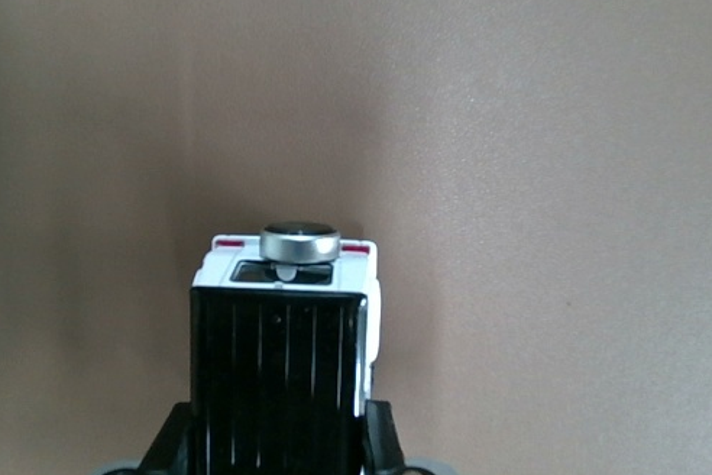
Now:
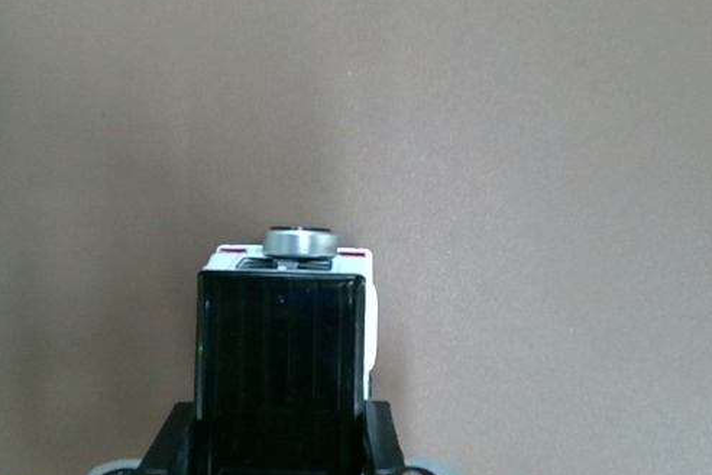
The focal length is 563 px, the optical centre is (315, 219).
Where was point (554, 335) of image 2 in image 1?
out of view
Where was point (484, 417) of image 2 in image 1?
[568, 17]
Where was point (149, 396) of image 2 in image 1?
out of view
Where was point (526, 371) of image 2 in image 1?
out of view
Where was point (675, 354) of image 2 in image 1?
out of view
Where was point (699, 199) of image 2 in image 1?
out of view
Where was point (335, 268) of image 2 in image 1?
moved
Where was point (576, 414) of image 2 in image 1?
[677, 17]
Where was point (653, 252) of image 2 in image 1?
out of view
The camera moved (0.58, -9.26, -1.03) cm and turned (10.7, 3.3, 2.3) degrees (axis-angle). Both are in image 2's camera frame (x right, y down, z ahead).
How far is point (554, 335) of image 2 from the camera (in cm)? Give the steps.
In image 1: out of view, so can't triangulate
Depth by eye ~ 18.0 cm
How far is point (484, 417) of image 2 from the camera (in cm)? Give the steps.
In image 1: (568, 17)
Lens distortion: small
Corrected for the turn = (568, 17) rotated by (-10.7, -3.3, -2.3) degrees = (513, 124)
Parallax in y = 124 - 417 = -293 px
Pixels from centre = 124 - 219 = -95 px
Depth = (focal length * move down - pixels from centre * move ahead) / parallax = (563 * (-9.26) - (-95) * (-1.03)) / (-293) = (-5213.38 - 97.85) / (-293) = -5311.23 / (-293) = 18.1 cm
